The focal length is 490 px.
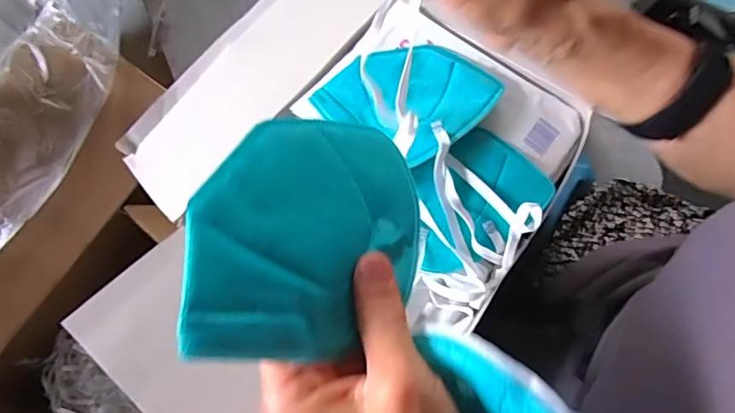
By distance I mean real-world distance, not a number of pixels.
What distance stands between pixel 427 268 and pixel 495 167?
8.8 cm

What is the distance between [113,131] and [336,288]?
0.463 meters

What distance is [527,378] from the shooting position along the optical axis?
0.183m

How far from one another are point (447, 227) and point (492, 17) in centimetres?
13.9

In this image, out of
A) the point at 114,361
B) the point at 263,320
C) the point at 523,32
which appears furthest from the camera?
the point at 114,361

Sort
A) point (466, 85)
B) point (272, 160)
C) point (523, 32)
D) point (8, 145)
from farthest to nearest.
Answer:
1. point (8, 145)
2. point (466, 85)
3. point (523, 32)
4. point (272, 160)

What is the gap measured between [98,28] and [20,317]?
1.130 ft

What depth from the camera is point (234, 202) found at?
201mm

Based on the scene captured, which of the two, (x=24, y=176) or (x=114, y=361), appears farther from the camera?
(x=24, y=176)

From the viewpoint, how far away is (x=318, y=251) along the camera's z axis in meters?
0.212

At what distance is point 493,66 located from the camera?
14.51 inches

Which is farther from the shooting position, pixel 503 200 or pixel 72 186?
pixel 72 186

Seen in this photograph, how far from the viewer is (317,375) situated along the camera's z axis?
7.98 inches

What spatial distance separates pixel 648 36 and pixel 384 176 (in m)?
0.179

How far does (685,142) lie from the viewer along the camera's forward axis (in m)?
0.312

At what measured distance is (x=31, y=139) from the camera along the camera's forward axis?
54.1cm

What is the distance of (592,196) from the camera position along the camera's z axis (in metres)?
0.509

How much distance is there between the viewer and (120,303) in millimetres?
331

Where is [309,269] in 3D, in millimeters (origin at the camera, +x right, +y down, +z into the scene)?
(-25, 27, 208)

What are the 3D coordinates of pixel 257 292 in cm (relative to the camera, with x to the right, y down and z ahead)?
(-4.4, 3.4, 19.5)

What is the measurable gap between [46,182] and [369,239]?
1.608 ft

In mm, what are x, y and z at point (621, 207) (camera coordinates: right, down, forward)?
(268, 1, 513)
